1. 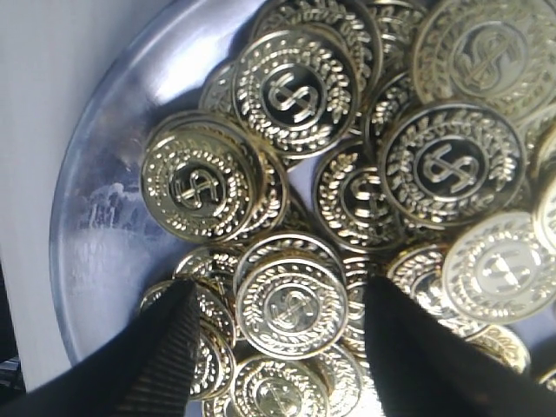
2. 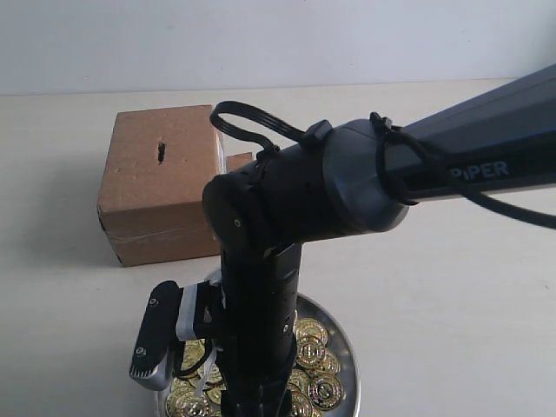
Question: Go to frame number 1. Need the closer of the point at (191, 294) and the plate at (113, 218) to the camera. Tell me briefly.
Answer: Should be the point at (191, 294).

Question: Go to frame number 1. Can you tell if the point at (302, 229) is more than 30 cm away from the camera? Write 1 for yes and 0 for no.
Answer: 0

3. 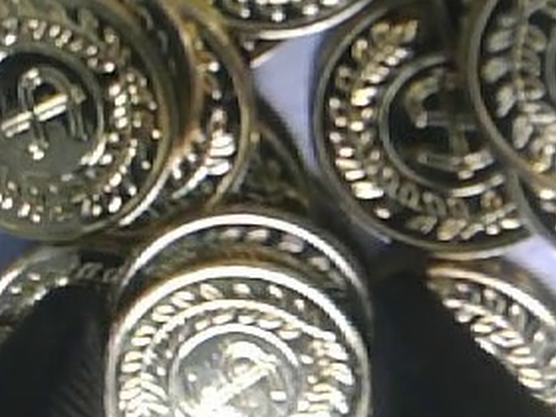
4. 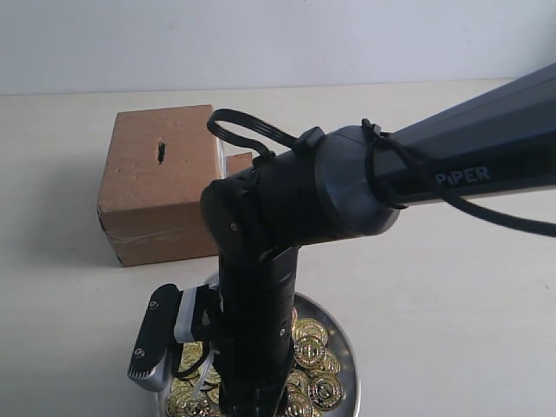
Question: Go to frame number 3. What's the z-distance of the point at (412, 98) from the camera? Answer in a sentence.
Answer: I'd estimate 11.6 cm.

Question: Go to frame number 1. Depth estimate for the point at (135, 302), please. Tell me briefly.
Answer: 14.4 cm.

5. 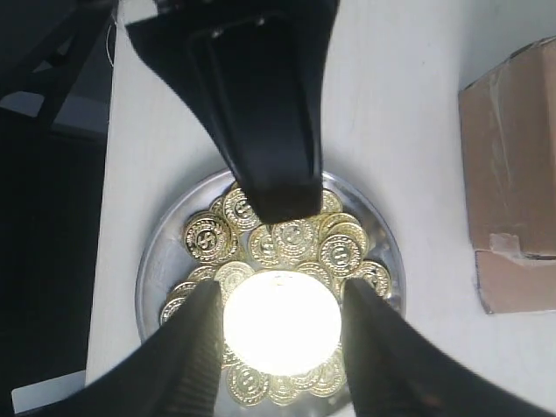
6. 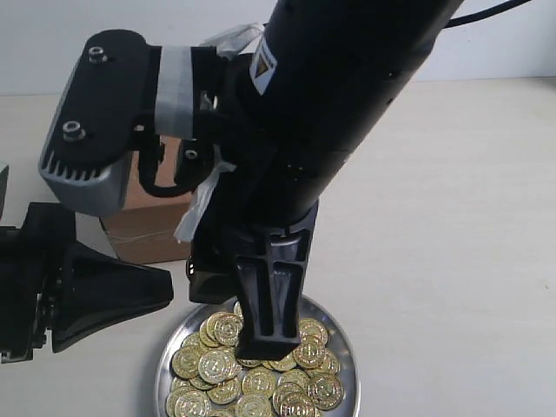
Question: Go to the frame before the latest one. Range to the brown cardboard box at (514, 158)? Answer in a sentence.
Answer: It's roughly 28.6 cm from the lens.

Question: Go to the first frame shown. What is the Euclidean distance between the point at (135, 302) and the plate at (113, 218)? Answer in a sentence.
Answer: My estimate is 3.1 cm.

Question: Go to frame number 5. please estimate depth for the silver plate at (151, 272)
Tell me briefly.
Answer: Somewhere near 32.7 cm.

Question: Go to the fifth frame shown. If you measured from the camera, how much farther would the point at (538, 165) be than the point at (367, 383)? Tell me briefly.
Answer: Close to 17.0 cm.

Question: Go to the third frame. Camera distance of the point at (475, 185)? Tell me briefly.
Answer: About 11.9 cm.

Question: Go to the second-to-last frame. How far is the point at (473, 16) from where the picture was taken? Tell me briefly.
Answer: 36.1 cm, roughly.

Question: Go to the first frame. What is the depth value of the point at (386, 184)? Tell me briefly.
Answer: Looks like 11.4 cm.

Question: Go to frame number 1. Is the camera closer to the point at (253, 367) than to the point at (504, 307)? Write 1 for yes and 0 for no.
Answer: 0

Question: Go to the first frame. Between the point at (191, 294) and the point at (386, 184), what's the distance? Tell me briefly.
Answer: About 5.8 cm, straight-line.

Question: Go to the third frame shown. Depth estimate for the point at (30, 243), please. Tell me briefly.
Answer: Estimated at 13.0 cm.

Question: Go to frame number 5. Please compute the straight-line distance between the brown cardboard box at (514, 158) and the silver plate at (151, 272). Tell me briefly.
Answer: Close to 26.7 cm.

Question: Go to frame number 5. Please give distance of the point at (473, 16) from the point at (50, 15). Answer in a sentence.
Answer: That's roughly 34.4 cm.

